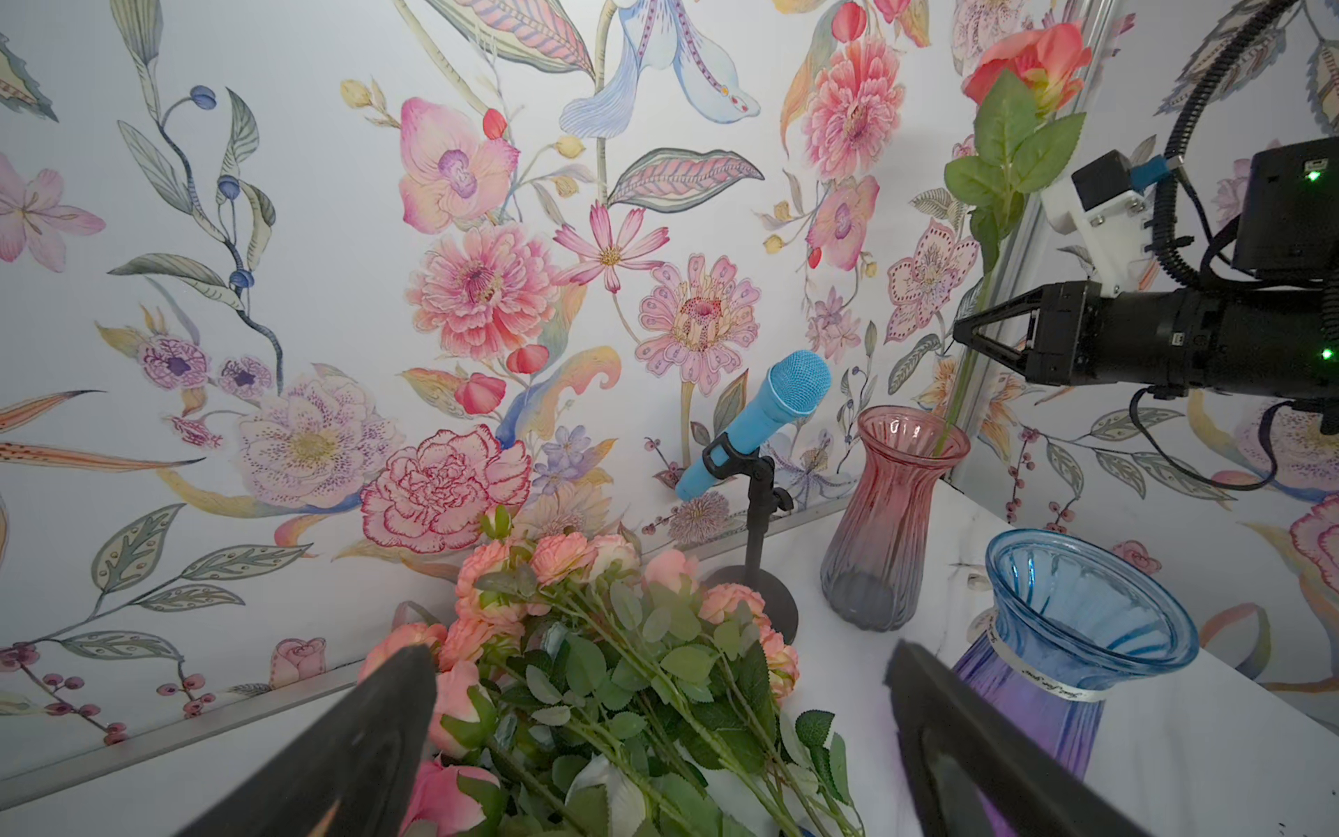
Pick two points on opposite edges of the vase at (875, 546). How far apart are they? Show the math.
Real size ≈ 22.5 cm
Edges: (850, 622), (921, 411)
Size in the image = √((921 - 850)² + (622 - 411)²) = 223 px
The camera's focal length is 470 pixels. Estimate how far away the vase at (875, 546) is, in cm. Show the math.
Distance from the camera = focal length × real size / size in the image = 470 × 22.5 / 223 = 47.4 cm
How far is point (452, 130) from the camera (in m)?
0.350
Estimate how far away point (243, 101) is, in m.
0.299
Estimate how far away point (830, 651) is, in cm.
49.2
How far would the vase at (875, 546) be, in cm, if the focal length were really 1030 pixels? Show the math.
Distance from the camera = focal length × real size / size in the image = 1030 × 22.5 / 223 = 103.9 cm
